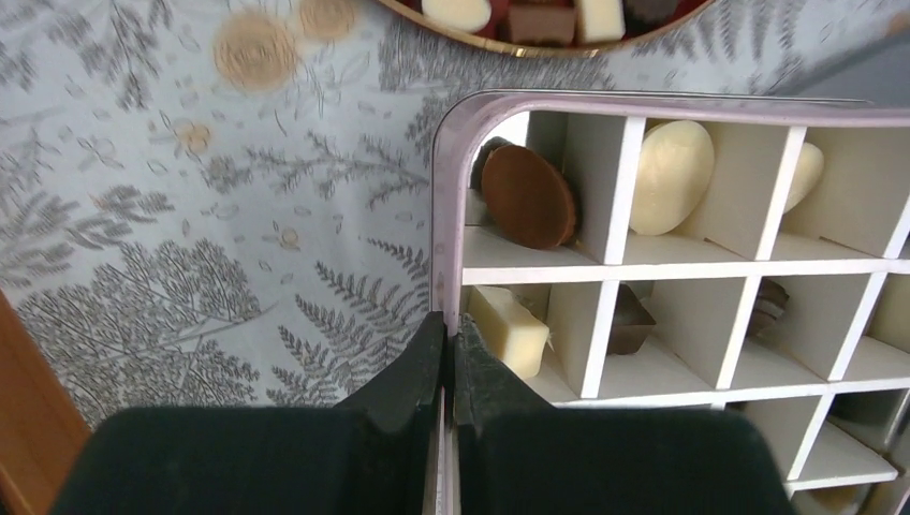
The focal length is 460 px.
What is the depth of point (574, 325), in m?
0.147
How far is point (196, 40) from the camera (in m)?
0.222
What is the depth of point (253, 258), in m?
0.229
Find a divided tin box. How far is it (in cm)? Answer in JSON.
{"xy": [828, 247], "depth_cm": 14.9}
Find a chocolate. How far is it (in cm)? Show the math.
Position in the image: (539, 24)
Opposite edges: (505, 22), (574, 28)
Size in the image = √((574 - 505)² + (28 - 22)²) = 69 px
Real size ≈ 3.5 cm
Depth = focal length × real size / size in the image = 460 × 3.5 / 69 = 23.3 cm
